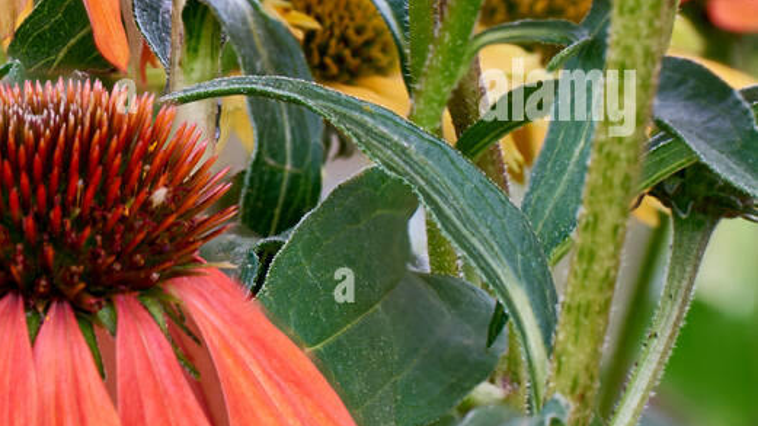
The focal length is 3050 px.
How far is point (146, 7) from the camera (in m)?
0.445
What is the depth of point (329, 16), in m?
0.532
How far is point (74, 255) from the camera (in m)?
0.361
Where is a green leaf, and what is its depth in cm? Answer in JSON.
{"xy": [443, 197], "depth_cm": 36.5}
